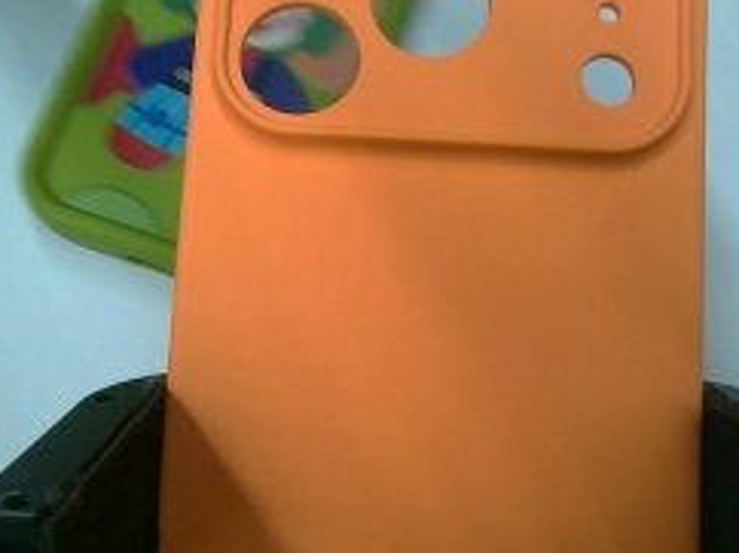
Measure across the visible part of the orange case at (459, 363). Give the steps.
Actual size ≈ 6.5 cm
Endpoints: (172, 359), (700, 368)
Size in pixels = sqrt((700 - 172)^2 + (368 - 359)^2) = 528 px
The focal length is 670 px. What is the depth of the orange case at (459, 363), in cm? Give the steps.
Depth = focal length * actual size / size in pixels = 670 * 6.5 / 528 = 8.2 cm
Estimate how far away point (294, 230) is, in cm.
8.2
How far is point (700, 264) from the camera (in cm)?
8.1
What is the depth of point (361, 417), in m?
0.08
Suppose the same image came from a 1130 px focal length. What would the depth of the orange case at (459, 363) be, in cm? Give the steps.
Depth = focal length * actual size / size in pixels = 1130 * 6.5 / 528 = 13.9 cm
